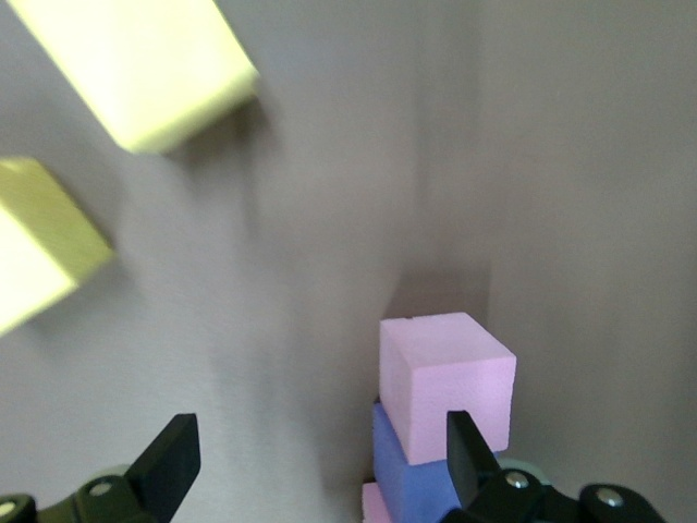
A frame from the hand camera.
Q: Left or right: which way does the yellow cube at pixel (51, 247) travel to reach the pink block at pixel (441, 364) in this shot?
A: Right.
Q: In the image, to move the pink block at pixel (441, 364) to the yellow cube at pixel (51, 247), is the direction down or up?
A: Up.
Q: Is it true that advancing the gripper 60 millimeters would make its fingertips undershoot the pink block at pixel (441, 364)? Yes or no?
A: No.
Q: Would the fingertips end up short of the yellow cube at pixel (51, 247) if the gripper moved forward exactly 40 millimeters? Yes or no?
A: No.
